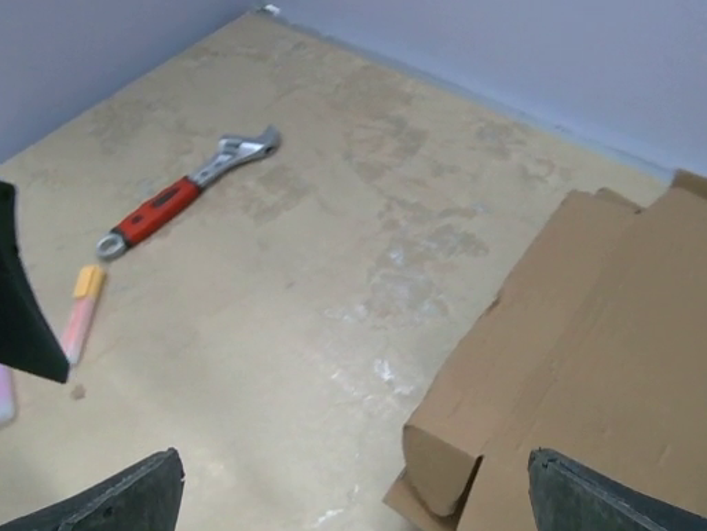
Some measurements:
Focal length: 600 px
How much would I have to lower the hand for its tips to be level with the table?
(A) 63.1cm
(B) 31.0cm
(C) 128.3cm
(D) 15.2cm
(B) 31.0cm
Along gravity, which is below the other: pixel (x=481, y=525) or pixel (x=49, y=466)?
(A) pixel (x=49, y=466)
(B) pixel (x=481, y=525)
(A) pixel (x=49, y=466)
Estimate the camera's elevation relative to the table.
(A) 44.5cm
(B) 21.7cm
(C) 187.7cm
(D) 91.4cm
(A) 44.5cm
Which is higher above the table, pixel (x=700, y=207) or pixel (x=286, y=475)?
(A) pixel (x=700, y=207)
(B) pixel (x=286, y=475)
(A) pixel (x=700, y=207)
